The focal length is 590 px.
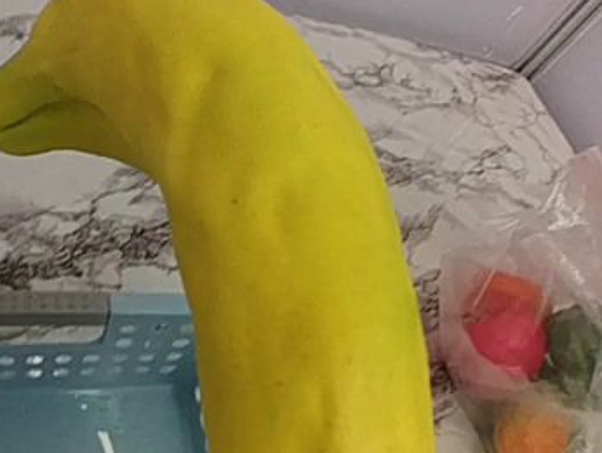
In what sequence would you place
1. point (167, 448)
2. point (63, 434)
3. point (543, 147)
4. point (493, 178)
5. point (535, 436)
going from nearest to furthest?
point (63, 434)
point (167, 448)
point (535, 436)
point (493, 178)
point (543, 147)

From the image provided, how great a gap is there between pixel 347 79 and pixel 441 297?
0.263 meters

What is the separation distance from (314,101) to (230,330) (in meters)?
0.031

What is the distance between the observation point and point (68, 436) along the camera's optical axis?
282mm

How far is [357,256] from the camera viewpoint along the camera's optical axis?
0.232ft

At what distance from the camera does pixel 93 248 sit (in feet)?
1.189

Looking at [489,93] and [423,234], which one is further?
[489,93]

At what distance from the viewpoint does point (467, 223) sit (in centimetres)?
56.2

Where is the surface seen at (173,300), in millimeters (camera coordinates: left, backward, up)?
(60, -268, -34)

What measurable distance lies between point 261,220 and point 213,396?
2.3 cm

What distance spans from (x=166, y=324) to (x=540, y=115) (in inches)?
28.36

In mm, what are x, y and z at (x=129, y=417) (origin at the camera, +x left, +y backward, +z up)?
(96, -304, -103)

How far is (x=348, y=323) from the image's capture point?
0.068 m

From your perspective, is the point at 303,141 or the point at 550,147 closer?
the point at 303,141

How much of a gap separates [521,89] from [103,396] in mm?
759

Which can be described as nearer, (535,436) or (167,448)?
(167,448)

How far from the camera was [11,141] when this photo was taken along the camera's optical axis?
0.137 m

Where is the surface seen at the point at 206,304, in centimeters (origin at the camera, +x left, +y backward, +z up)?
(1.2, -7.4, -1.0)

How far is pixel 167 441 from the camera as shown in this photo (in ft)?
1.014

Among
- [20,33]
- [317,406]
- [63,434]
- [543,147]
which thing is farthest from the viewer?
[543,147]

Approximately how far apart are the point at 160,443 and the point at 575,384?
0.961 feet

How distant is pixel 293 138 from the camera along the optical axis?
7.4 centimetres

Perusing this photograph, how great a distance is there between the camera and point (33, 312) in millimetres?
234
